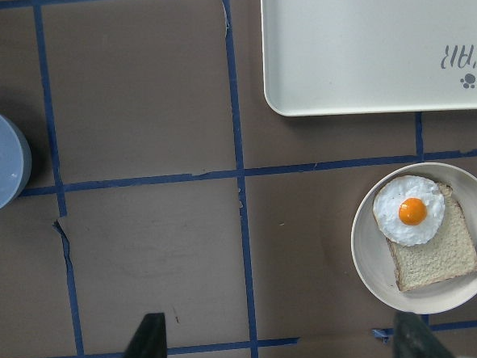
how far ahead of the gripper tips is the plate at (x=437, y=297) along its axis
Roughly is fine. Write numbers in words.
thirty-three centimetres

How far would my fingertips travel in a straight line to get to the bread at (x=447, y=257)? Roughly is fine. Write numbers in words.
forty-one centimetres

